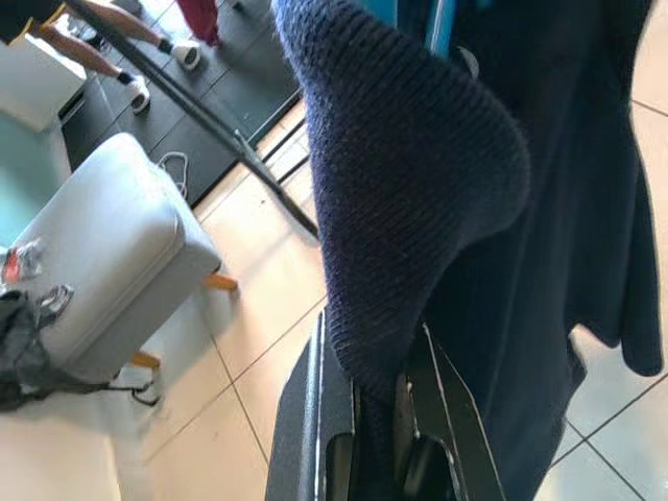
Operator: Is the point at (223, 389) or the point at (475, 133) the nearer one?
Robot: point at (475, 133)
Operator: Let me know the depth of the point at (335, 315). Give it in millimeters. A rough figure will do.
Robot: 70
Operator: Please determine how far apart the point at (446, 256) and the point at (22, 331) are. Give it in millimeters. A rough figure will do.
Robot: 1078
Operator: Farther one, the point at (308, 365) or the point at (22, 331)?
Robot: point at (22, 331)
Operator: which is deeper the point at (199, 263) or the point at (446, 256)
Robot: point at (199, 263)
